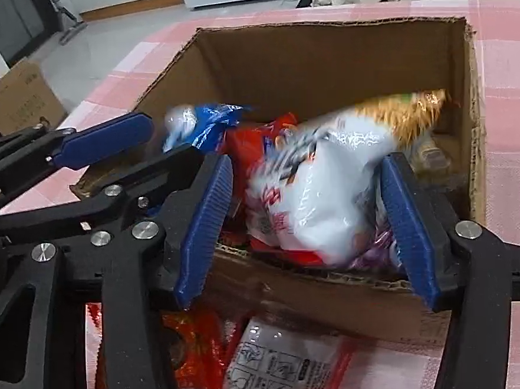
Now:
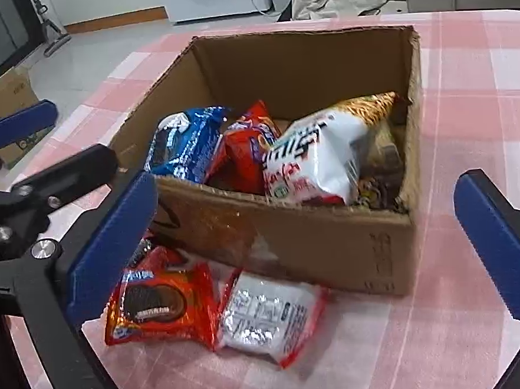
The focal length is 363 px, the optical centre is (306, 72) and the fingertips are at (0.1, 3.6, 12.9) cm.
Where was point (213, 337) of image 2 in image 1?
[219, 387]
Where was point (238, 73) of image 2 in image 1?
[251, 68]
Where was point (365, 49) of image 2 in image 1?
[405, 44]
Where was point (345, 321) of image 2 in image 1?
[375, 375]
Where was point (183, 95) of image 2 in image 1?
[188, 91]
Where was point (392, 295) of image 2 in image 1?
[433, 346]
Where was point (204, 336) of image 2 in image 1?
[209, 386]
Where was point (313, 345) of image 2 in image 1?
out of view
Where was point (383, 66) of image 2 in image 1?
[427, 63]
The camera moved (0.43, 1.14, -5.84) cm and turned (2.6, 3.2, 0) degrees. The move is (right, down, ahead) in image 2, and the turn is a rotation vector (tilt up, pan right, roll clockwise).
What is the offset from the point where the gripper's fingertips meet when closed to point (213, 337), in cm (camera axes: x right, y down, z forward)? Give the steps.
Match in image 1: (219, 387)
Lens distortion: too large to triangulate
Estimated depth: about 19.5 cm
Right of the camera: about -6.4 cm
Down from the camera: about 18.3 cm
Offset = (right, down, depth) - fingertips = (-6.4, 18.3, 19.5) - (0.1, 3.6, 12.9) = (-6.5, 14.7, 6.6) cm
Is that point where the fingertips would close? no
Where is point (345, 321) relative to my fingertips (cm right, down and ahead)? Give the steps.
Match in image 1: (375, 375)
Lens distortion: too large to triangulate
Estimated depth: about 20.4 cm
Right of the camera: about 2.6 cm
Down from the camera: about 17.0 cm
Offset = (right, down, depth) - fingertips = (2.6, 17.0, 20.4) - (0.1, 3.6, 12.9) = (2.5, 13.4, 7.5) cm
Is that point where the fingertips would close? no
